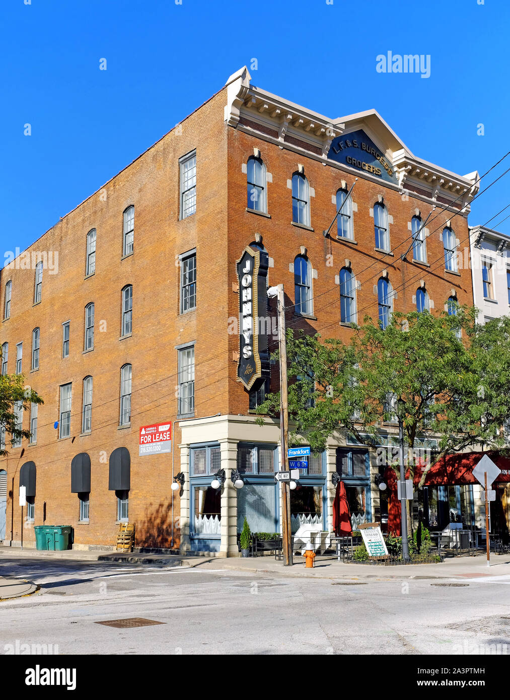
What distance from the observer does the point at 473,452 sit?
28.6 metres

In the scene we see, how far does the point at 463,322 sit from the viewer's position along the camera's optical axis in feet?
82.4

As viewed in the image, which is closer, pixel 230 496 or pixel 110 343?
pixel 230 496

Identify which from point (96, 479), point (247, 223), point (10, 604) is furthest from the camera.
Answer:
point (96, 479)

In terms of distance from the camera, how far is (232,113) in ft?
93.1

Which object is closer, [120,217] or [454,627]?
[454,627]

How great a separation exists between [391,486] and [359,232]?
1159 cm

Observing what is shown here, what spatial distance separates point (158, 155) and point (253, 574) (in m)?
20.0

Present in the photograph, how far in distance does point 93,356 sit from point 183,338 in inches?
348

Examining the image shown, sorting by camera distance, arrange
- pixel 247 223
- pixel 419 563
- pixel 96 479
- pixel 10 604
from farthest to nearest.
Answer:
pixel 96 479 → pixel 247 223 → pixel 419 563 → pixel 10 604

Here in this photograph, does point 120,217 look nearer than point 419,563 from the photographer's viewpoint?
No

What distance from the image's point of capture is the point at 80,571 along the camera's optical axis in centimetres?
2245

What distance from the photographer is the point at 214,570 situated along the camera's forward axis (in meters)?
22.3

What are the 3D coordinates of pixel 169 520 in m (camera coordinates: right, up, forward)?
(-3.35, -6.73, 28.48)

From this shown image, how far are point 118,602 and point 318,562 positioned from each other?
11.2 meters

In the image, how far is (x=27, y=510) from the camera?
41406 millimetres

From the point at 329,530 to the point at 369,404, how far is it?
22.8ft

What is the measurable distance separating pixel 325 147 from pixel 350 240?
427 centimetres

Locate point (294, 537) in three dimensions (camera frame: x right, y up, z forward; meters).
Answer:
(1.44, -6.90, 26.61)

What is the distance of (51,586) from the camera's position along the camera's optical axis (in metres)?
17.6

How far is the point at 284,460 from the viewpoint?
23.1 meters

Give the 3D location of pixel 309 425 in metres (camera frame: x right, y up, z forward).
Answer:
(1.90, -2.63, 25.28)

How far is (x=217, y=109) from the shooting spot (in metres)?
29.1
